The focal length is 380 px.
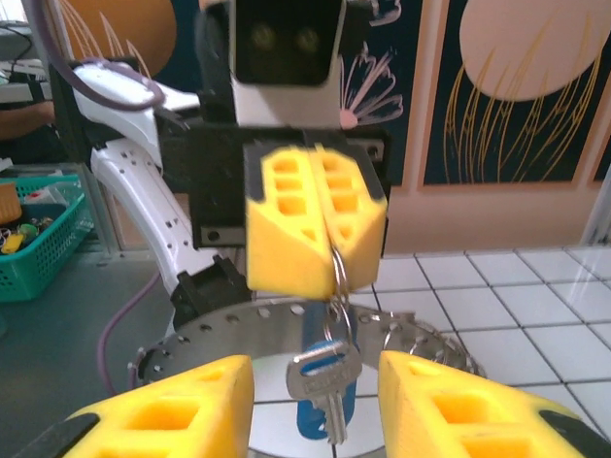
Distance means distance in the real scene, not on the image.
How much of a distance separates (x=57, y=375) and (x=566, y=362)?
677 millimetres

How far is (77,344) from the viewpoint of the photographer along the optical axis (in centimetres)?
54.6

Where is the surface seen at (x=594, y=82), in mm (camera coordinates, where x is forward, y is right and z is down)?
(681, 519, -262)

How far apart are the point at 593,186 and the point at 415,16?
1.687ft

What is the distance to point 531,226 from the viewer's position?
0.81 metres

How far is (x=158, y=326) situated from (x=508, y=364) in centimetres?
50.0

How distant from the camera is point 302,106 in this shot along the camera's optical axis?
18.2 centimetres

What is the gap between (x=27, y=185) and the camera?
833 mm

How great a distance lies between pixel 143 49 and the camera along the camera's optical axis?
2.043ft

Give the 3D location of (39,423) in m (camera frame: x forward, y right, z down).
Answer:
(0.441, -0.309, 0.226)

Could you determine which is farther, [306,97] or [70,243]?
[70,243]

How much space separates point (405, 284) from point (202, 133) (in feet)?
1.82

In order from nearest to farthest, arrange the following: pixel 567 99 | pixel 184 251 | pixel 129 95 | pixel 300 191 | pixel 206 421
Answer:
pixel 206 421 < pixel 300 191 < pixel 129 95 < pixel 184 251 < pixel 567 99

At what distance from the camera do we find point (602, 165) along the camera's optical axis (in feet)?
2.49

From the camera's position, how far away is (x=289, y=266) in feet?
0.41

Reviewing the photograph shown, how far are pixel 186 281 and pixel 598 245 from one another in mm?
793

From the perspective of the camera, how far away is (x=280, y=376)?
49.7cm

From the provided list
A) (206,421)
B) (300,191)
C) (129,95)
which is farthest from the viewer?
(129,95)

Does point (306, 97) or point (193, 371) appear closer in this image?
point (193, 371)

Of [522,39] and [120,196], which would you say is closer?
[120,196]

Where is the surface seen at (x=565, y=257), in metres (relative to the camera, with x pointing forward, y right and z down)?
(0.722, 0.496, 0.055)

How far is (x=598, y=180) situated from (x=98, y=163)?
0.90 metres

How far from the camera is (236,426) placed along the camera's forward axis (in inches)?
2.99
